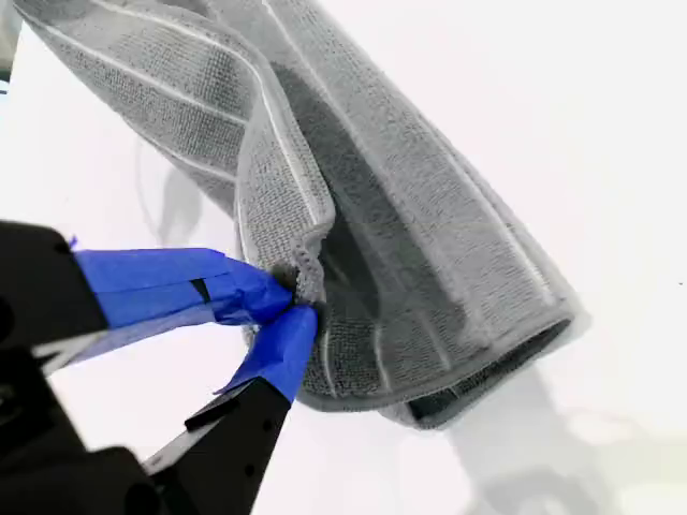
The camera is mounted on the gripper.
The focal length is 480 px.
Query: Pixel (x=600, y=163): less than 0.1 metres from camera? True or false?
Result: false
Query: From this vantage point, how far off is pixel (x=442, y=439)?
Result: approximately 20.7 centimetres
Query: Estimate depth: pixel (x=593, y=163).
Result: approximately 17.0 centimetres
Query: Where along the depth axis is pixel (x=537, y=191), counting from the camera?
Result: approximately 18.3 centimetres
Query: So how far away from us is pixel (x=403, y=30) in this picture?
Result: approximately 22.0 centimetres
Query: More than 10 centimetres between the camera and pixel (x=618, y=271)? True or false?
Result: true
